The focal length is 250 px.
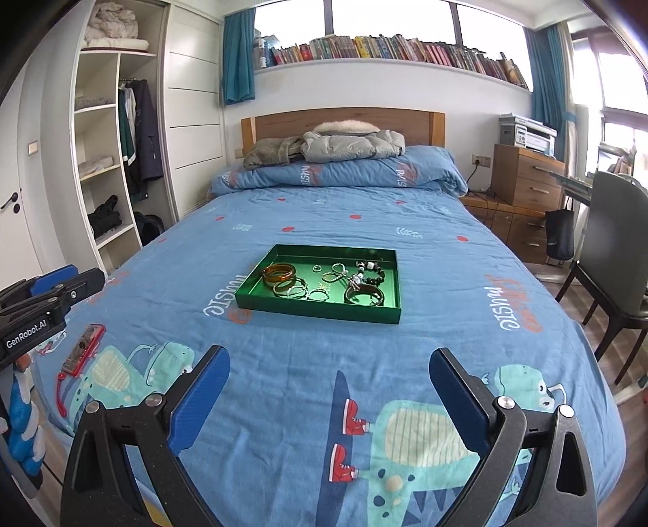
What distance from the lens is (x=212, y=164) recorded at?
5.602ft

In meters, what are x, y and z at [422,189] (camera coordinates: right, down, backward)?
(0.530, -0.499, -1.309)

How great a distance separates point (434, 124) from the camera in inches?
57.14

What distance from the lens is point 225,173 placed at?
55.67 inches

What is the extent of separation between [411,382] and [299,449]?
17.1 cm

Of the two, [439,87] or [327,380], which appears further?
[439,87]

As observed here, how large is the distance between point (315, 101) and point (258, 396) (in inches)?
76.78

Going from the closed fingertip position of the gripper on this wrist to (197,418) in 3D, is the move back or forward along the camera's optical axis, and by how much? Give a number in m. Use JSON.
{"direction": "back", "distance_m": 0.056}

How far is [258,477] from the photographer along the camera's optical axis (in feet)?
0.671

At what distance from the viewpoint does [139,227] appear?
4.107ft

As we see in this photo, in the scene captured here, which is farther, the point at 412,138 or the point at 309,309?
the point at 412,138

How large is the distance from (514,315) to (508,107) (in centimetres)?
198.6

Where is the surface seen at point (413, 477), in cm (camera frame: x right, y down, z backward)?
(9.1, 21.9, -19.5)

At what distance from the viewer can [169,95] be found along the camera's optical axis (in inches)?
41.12

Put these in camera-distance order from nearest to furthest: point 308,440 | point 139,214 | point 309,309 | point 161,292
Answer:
1. point 308,440
2. point 309,309
3. point 161,292
4. point 139,214

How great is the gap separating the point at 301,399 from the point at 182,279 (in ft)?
1.504

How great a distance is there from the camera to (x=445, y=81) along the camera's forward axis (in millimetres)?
1298

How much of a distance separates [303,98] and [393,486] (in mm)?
2115

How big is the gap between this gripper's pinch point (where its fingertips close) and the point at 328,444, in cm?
19.5

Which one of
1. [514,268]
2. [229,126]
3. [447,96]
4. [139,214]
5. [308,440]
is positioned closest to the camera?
[308,440]

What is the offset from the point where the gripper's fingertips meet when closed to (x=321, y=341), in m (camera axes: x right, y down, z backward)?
(-0.014, 0.064, -0.251)

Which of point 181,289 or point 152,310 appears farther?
point 181,289

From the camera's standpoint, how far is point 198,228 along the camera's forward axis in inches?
35.41

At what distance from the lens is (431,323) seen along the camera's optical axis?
15.87 inches

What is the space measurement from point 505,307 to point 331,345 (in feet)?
1.185

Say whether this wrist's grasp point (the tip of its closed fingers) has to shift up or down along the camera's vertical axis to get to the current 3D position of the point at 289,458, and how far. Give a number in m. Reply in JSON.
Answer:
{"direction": "down", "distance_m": 0.170}

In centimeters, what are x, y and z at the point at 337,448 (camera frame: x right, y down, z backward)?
(0.8, 19.7, -23.8)
